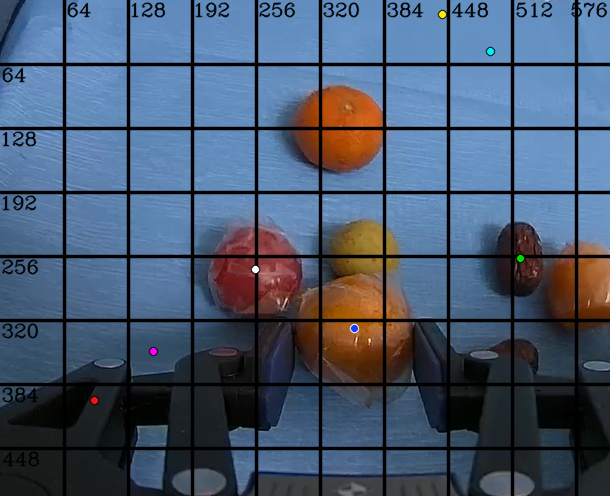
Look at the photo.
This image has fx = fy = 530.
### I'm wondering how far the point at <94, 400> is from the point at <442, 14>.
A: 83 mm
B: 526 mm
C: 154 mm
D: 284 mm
D

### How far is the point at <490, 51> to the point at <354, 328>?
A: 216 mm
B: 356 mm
A

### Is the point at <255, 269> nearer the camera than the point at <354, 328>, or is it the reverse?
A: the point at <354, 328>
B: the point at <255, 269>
A

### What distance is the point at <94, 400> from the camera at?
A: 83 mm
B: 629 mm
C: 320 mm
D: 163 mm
A

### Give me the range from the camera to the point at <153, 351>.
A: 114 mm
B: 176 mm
B

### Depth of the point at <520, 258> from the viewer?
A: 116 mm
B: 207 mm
B

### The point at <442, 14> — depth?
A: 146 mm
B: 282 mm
B

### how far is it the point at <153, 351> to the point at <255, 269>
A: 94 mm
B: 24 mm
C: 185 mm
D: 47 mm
D

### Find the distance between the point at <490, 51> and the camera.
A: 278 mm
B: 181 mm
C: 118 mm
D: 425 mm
A

